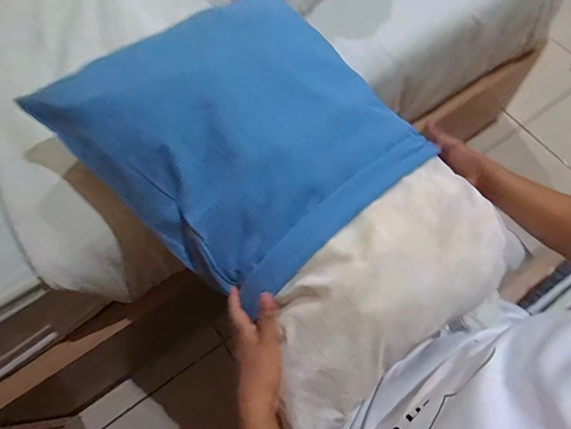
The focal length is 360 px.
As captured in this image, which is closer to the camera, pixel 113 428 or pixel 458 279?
pixel 458 279

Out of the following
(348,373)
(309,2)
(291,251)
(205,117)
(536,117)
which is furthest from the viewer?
(536,117)

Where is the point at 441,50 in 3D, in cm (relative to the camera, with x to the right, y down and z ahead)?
(31.6, -32.9, 70.3)

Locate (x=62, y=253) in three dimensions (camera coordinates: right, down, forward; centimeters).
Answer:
(-33.8, 6.2, 59.6)

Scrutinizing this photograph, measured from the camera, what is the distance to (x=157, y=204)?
0.50 m

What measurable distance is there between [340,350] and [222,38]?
0.47 metres

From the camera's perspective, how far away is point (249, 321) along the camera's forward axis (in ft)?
1.34

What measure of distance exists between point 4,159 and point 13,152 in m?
0.02

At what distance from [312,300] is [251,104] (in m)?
0.27

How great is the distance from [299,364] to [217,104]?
346 millimetres

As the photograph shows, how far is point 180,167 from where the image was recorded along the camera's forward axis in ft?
1.58

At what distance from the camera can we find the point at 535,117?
1398 mm

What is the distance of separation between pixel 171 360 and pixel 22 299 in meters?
0.37

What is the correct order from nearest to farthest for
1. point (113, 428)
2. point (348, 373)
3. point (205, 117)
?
1. point (348, 373)
2. point (205, 117)
3. point (113, 428)

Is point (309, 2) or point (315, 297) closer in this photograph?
point (315, 297)

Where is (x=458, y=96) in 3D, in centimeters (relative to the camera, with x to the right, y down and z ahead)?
(44.7, -30.1, 88.4)

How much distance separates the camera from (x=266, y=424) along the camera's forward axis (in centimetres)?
32.7

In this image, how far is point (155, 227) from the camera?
0.51 meters

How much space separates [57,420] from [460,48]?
1.27m

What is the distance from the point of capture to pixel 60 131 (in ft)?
1.82

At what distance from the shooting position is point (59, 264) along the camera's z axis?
0.59 metres

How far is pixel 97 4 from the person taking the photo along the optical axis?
78.5cm

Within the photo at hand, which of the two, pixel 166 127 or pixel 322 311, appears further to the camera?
pixel 166 127
